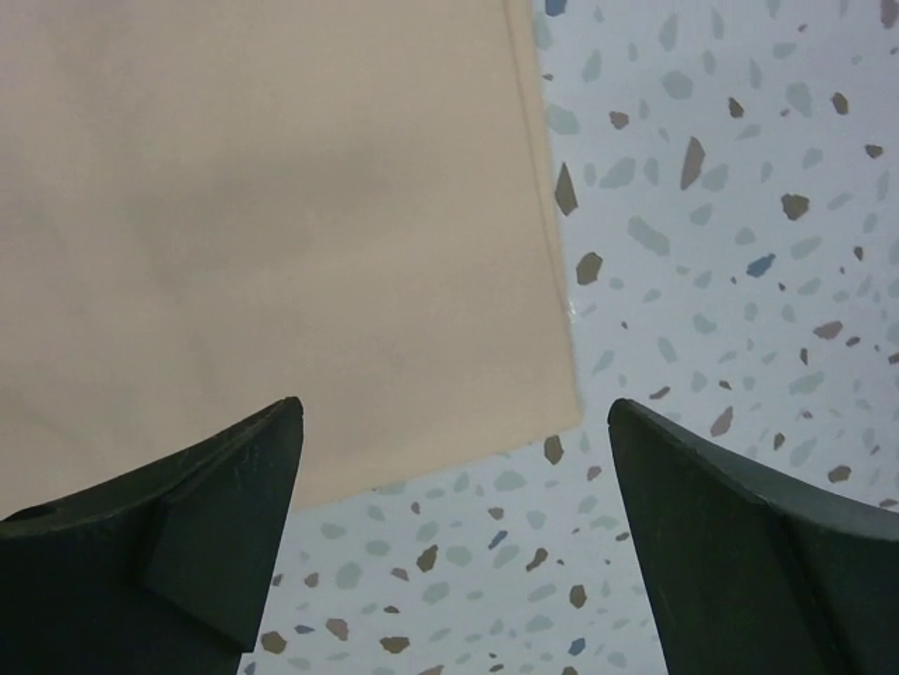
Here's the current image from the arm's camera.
Looking at the gripper, is the cloth wrap at pixel (281, 241) off to its left or its right?
Answer:
left
Question for the scene: gripper goes 7 in ahead in its facing direction — is the cloth wrap at pixel (281, 241) still beyond it? (Y/N)
Answer:
N
